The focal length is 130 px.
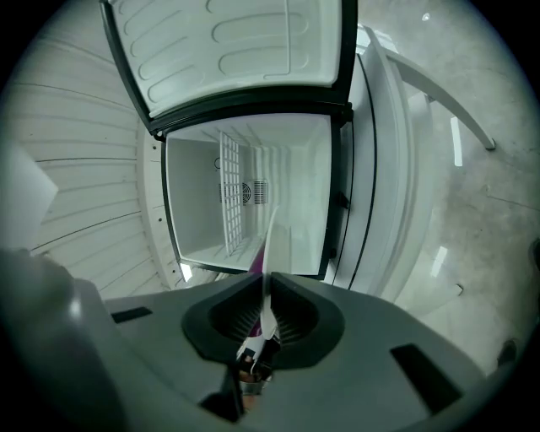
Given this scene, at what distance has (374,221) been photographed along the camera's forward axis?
17.3 cm

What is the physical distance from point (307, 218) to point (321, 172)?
0.225m

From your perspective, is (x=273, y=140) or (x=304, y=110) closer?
(x=304, y=110)

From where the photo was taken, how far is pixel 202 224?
0.429 metres

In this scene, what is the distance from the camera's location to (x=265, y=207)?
0.495 m

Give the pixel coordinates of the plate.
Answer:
(270,253)

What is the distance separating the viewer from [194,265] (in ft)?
1.138

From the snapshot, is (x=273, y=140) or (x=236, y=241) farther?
(x=236, y=241)

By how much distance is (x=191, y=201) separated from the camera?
382mm

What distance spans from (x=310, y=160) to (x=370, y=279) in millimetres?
360

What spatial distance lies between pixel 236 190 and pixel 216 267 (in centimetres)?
25.4

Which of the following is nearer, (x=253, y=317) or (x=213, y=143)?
(x=253, y=317)

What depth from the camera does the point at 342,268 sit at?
0.858 feet

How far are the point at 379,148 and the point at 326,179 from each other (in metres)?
0.121

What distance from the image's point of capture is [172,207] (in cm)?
31.6

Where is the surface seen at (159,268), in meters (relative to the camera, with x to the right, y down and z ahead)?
(-1.769, 0.905, 1.587)

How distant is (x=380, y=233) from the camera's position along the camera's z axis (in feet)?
0.518

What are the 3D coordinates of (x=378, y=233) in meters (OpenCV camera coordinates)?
(0.170, 0.032, 0.162)
